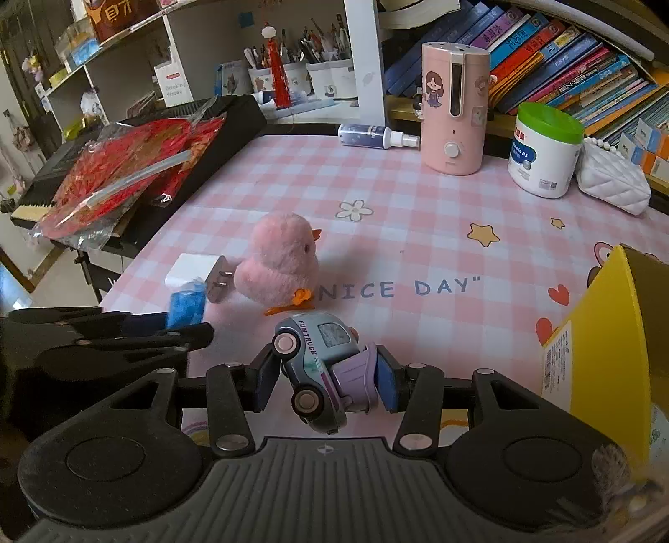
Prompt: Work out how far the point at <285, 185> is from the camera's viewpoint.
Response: 0.398 meters

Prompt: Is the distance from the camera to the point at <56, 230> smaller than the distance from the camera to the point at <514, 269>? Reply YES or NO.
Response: NO

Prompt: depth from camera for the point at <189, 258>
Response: 0.293 meters

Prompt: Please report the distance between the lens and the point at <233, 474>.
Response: 0.047 meters

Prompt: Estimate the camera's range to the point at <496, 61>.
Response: 0.341 meters

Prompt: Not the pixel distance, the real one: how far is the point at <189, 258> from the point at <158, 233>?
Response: 0.129 meters

